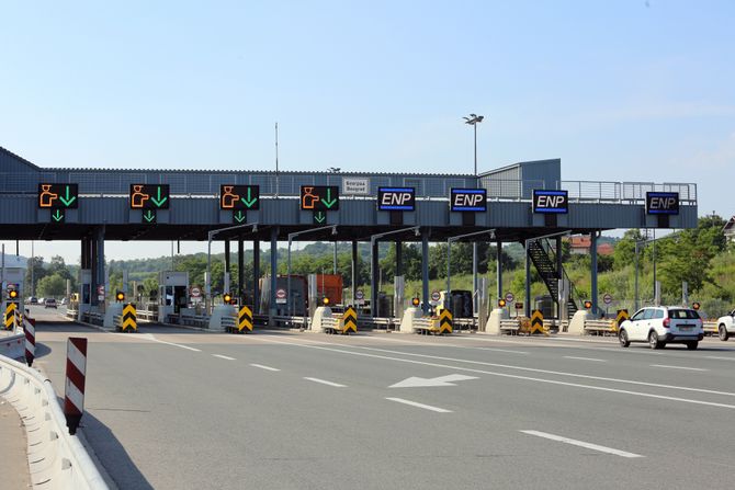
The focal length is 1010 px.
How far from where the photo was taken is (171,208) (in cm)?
5347

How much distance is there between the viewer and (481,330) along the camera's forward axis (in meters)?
51.7

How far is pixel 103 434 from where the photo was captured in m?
11.6

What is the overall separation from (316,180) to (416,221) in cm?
1228

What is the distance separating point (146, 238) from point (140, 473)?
6353cm

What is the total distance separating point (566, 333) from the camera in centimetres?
5094

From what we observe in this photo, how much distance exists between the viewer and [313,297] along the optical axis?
52.9m

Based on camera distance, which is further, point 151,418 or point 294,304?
point 294,304

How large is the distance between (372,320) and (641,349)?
75.3 feet

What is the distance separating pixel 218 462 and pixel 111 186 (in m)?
52.9

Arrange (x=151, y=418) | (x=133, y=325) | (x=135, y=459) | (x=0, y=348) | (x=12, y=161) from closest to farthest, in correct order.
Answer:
1. (x=135, y=459)
2. (x=151, y=418)
3. (x=0, y=348)
4. (x=133, y=325)
5. (x=12, y=161)

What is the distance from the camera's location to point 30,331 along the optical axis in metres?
23.5

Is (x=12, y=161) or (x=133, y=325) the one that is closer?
(x=133, y=325)

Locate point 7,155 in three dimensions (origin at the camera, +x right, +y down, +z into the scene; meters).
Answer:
(-22.14, -5.53, 62.22)

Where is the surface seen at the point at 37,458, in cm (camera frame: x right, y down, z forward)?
(-330, 214, 1014)

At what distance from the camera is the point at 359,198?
55.8 m

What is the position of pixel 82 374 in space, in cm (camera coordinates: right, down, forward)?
(-327, 149, 1162)

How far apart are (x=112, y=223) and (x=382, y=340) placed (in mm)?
19336

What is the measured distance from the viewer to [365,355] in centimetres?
2848

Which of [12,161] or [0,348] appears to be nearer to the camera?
[0,348]

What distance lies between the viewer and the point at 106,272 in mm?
57344

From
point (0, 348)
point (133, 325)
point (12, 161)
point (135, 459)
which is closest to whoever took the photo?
point (135, 459)

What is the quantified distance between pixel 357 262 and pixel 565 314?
2040cm
